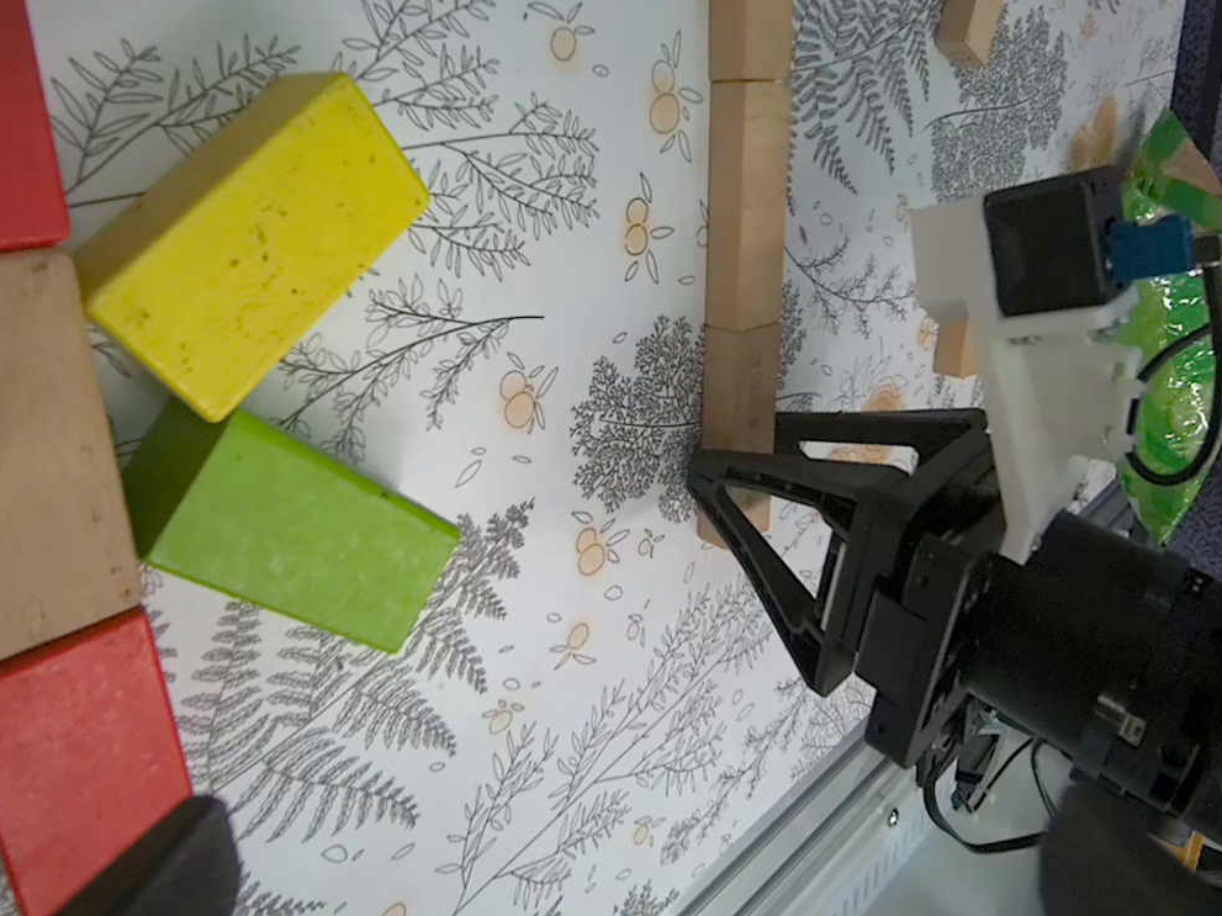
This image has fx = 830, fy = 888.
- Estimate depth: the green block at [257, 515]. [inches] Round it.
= 6
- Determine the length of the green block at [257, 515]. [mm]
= 64
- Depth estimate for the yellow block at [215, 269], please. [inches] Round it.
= 6
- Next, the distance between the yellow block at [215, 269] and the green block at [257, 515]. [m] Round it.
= 0.04
